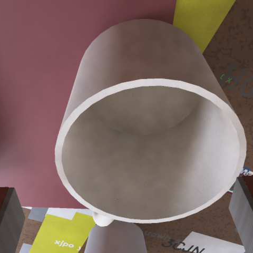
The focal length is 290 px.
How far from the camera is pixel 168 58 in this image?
0.416 feet

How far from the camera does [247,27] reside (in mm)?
179

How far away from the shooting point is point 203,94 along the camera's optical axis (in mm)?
113

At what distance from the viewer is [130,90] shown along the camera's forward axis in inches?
7.79

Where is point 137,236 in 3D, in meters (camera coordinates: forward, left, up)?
(0.277, -0.010, -0.104)

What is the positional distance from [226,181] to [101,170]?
0.235 feet

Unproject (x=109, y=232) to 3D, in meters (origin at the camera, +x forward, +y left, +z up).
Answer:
(0.272, 0.015, -0.098)

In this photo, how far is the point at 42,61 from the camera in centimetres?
19.0

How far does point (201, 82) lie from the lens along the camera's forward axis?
11.7 cm

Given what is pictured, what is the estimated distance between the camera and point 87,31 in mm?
179

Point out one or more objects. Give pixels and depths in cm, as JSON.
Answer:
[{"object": "mug", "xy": [148, 127], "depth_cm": 21.6}]

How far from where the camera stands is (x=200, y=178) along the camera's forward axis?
0.16m

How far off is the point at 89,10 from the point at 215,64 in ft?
0.29
